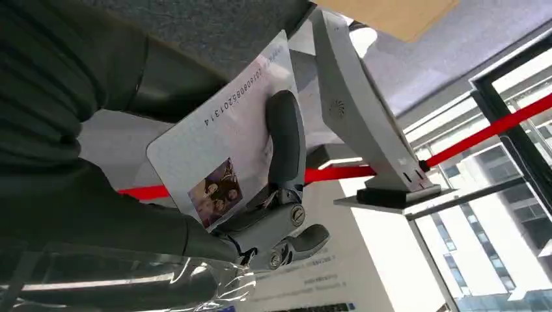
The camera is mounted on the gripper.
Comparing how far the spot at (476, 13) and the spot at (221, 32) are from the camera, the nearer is the spot at (221, 32).
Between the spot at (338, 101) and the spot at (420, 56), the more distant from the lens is the spot at (420, 56).
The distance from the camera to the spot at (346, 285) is 2.86 m.
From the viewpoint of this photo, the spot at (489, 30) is 2.30 m away.
